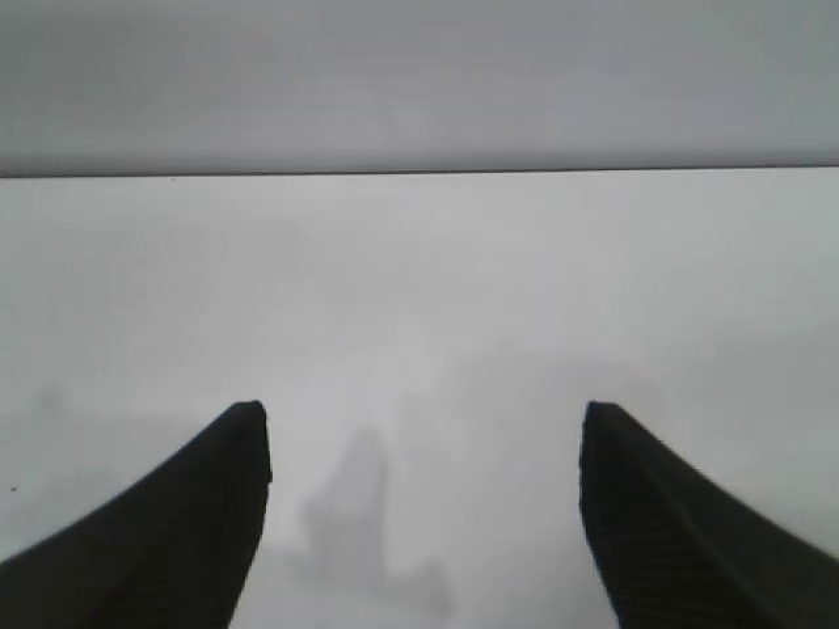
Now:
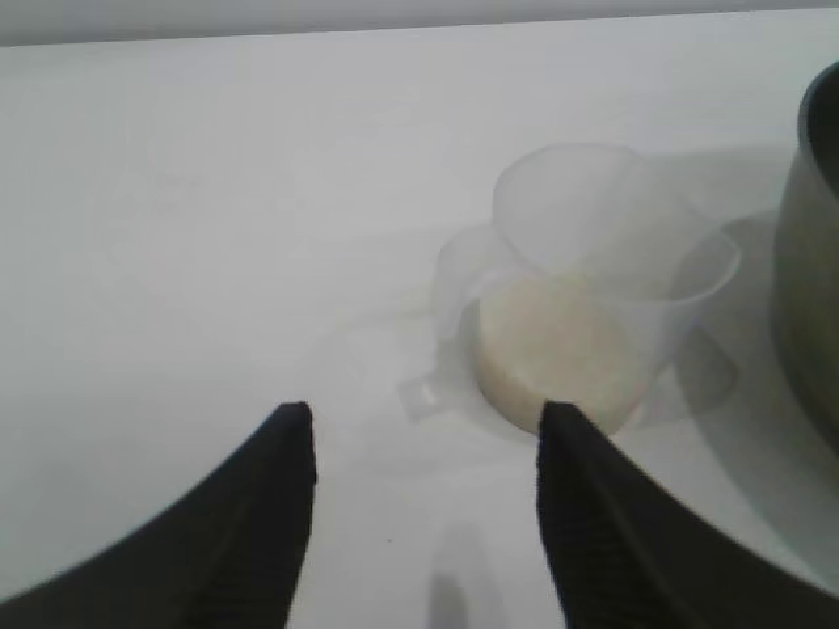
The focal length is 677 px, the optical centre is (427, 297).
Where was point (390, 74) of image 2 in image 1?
[246, 301]
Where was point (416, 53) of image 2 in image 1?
[294, 247]
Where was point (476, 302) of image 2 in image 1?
out of view
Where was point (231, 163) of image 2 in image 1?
out of view
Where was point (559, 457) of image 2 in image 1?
on the gripper
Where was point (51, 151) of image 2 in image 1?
out of view
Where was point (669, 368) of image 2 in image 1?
out of view
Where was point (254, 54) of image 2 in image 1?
[32, 241]
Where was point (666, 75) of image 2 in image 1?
[625, 320]
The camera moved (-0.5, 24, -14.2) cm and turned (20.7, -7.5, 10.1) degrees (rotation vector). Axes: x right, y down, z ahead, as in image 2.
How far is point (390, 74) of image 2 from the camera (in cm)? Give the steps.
Match in image 1: (246, 301)
Lens distortion: small
With the camera's turn undone = (246, 301) rotated by (-20.7, 7.5, -10.1) degrees = (355, 579)
Shift in y = 579 - 74 = 505 px
Pixels from centre = 579 - 297 = 282 px
Depth = (focal length · move down - pixels from centre · move ahead) / shift = (677 · 24 - 282 · (-14.2)) / 505 = (16248 - (-4004.4)) / 505 = 20252.4 / 505 = 40.1 cm
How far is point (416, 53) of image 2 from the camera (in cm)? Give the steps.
Match in image 1: (294, 247)
Lens distortion: small
With the camera's turn undone = (294, 247) rotated by (-20.7, 7.5, -10.1) degrees = (396, 512)
Shift in y = 512 - 53 = 459 px
Pixels from centre = 512 - 297 = 215 px
Depth = (focal length · move down - pixels from centre · move ahead) / shift = (677 · 24 - 215 · (-14.2)) / 459 = (16248 - (-3053)) / 459 = 19301 / 459 = 42.1 cm
